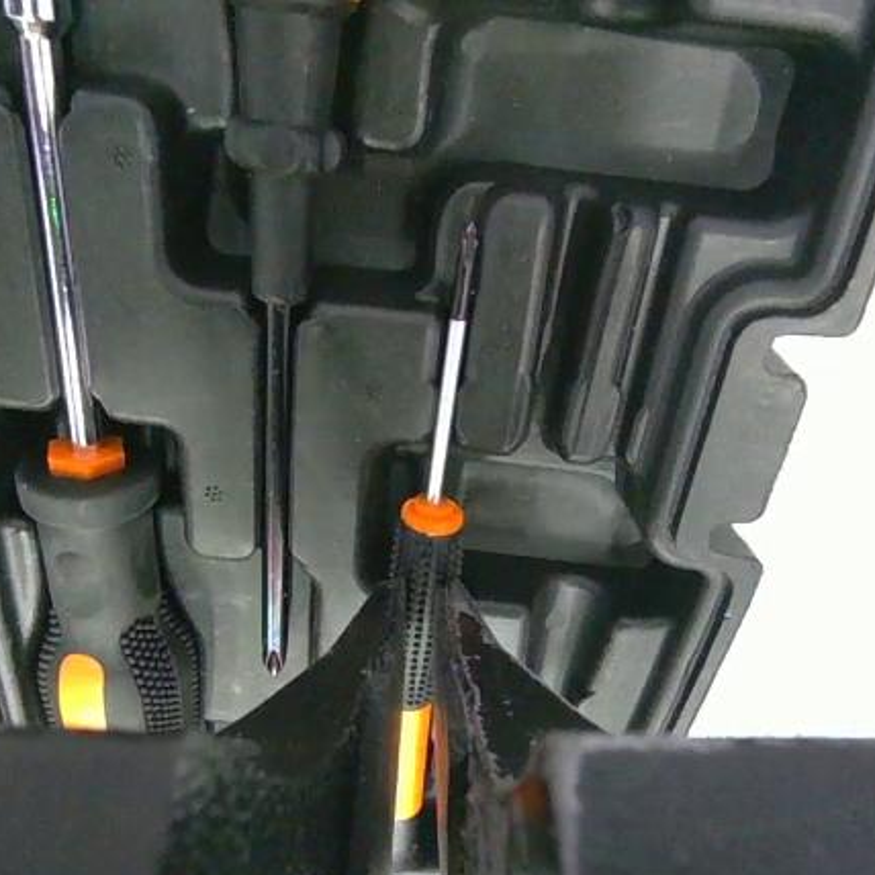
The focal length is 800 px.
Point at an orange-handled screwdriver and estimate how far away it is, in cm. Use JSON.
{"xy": [426, 553], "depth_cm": 14.1}
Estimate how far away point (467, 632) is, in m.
0.113
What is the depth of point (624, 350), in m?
0.127
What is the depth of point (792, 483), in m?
0.166
